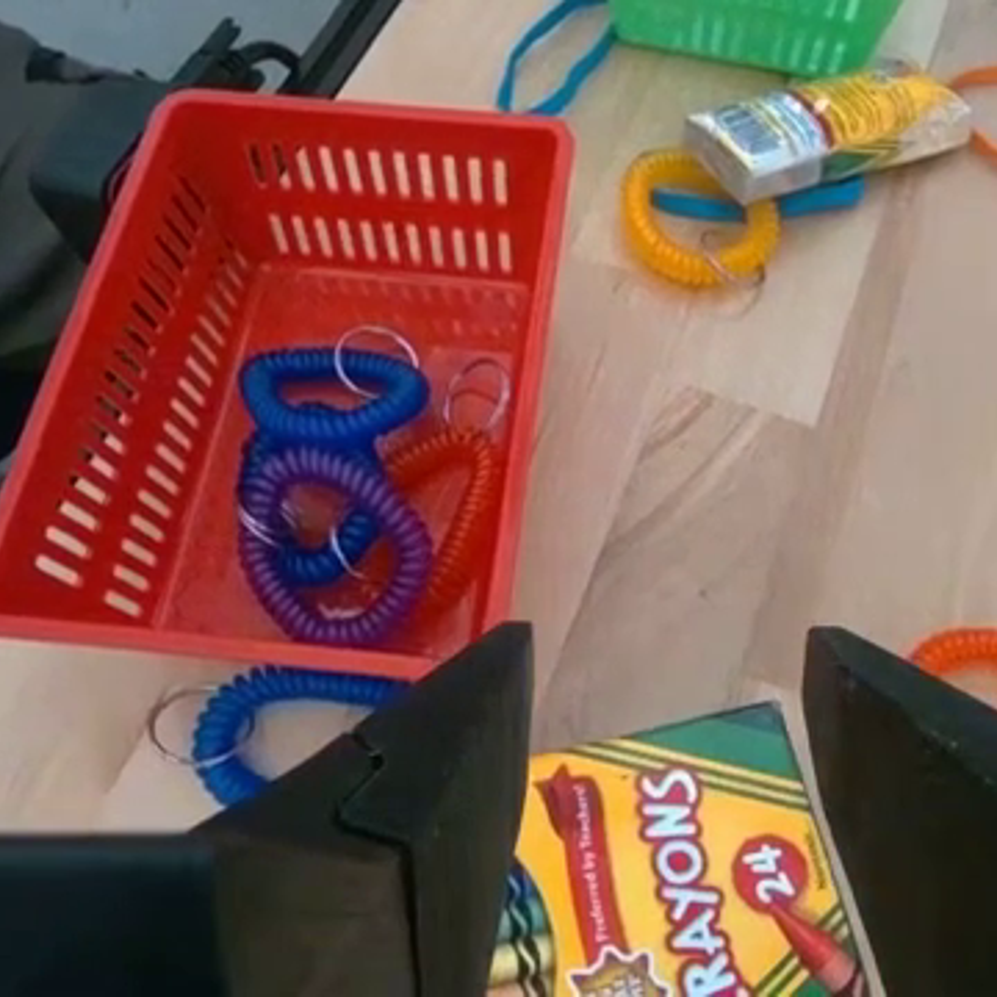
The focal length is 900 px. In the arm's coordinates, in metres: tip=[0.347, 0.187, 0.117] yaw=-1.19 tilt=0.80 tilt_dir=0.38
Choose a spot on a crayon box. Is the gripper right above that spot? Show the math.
Crayon box: pixel (674, 901)
Spot straight below the gripper: (648, 781)
Error right in the image ≈ 0.005 m
Error up in the image ≈ -0.025 m
Image right, in the arm's axes = (cos(yaw), sin(yaw)) = (cos(-1.19), sin(-1.19)) = (0.372, -0.928)
Image up, in the arm's axes = (-sin(yaw), cos(yaw)) = (0.928, 0.372)
Move = error right × image right + error up × image up = 0.005 × (0.372, -0.928) + (-0.025) × (0.928, 0.372) = (-0.021, -0.014) m
Target = tip + move = (0.347, 0.187) + (-0.021, -0.014) = (0.326, 0.173) m
Length of the move = √((-0.021)² + (-0.014)²) = 0.025 m
Lined up (within 0.02 m)? 0.025 ≥ 0.02, so no
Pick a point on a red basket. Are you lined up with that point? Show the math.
Red basket: pixel (317, 220)
Spot straight below the gripper: (648, 781)
Error right in the image ≈ -0.097 m
Error up in the image ≈ 0.164 m
Image right, in the arm's axes = (cos(yaw), sin(yaw)) = (cos(-1.19), sin(-1.19)) = (0.372, -0.928)
Image up, in the arm's axes = (-sin(yaw), cos(yaw)) = (0.928, 0.372)
Move = error right × image right + error up × image up = -0.097 × (0.372, -0.928) + 0.164 × (0.928, 0.372) = (0.116, 0.151) m
Target = tip + move = (0.347, 0.187) + (0.116, 0.151) = (0.463, 0.338) m
Length of the move = √(0.116² + 0.151²) = 0.190 m
Lined up (within 0.02 m)? 0.190 ≥ 0.02, so no
